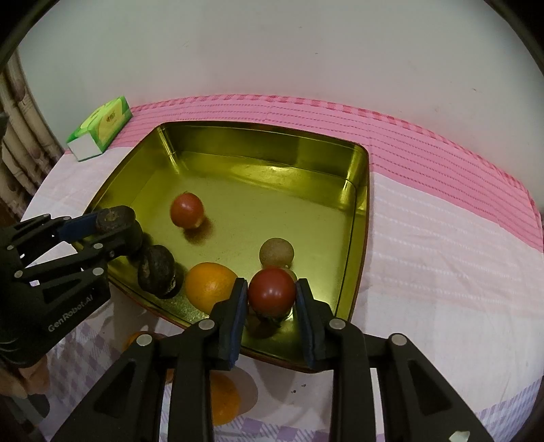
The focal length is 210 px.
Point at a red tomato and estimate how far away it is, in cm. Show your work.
Position in the image: (271, 292)
Endpoints: (266, 316), (277, 267)
Apparent span = √((277 - 266)² + (316 - 267)²) = 50 px
Physical span ≈ 2.7 cm
Depth = focal length × physical span / apparent span = 210 × 2.7 / 50 = 11.3 cm
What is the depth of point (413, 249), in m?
0.162
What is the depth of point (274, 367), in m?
0.126
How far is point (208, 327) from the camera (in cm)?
7.6
